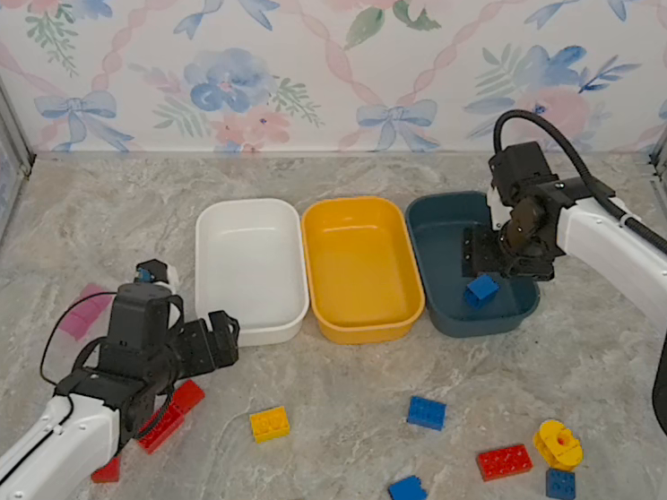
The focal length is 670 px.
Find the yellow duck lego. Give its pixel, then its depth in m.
(554, 441), 0.872 m
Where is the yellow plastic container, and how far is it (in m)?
(361, 262), 1.070 m
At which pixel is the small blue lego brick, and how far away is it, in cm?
(561, 484), 84.6 cm
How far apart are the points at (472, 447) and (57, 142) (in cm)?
89.3
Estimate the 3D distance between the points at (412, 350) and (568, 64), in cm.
55.0
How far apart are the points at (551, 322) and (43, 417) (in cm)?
74.8
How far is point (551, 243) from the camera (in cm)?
71.0
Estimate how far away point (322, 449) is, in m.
0.89
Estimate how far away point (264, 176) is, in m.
1.21
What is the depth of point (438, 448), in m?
0.89
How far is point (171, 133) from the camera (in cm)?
122.7
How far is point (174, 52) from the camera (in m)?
1.10
